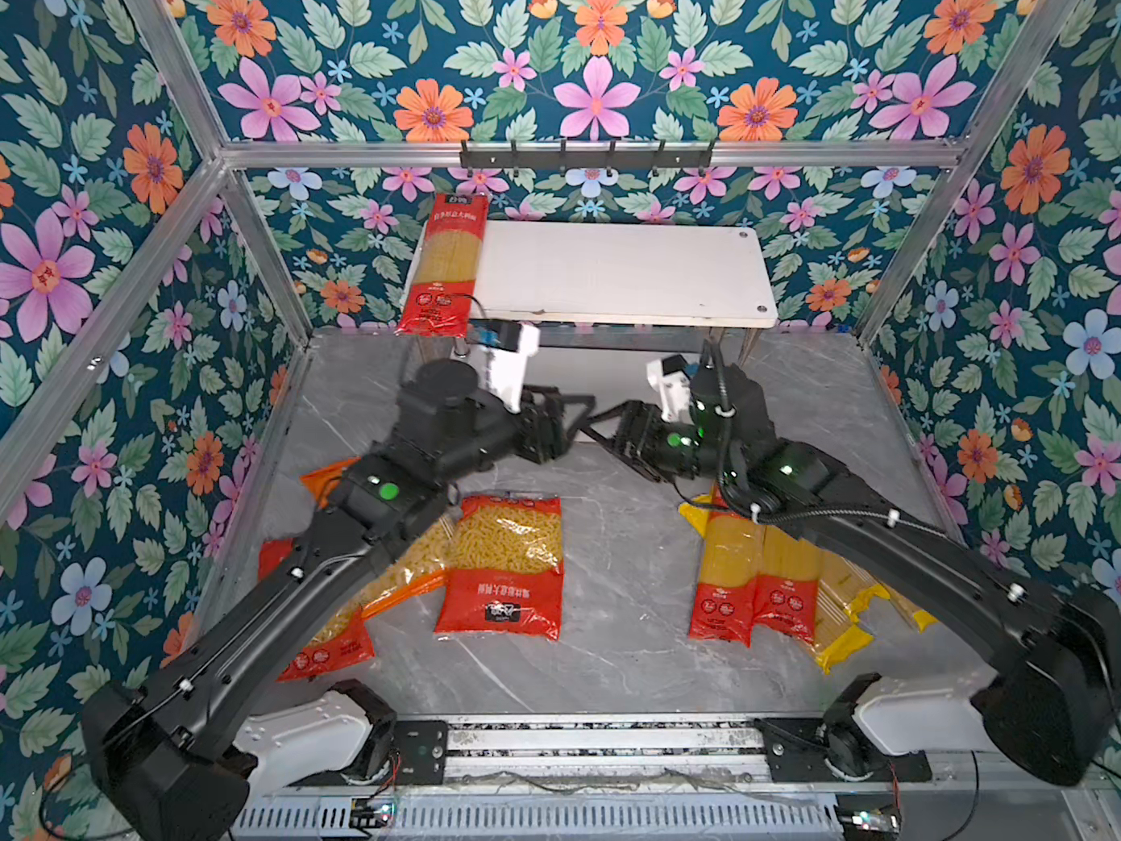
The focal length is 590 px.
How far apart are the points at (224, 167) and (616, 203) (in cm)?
64.7
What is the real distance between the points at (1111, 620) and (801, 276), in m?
0.84
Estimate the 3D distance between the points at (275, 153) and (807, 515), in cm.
93.1
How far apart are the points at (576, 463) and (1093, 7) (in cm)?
92.5
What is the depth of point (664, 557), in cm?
92.5
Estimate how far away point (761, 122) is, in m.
0.93
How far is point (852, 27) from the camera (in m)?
0.82
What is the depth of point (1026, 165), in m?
0.85
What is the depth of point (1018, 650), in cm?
42.3
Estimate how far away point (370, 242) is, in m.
1.10
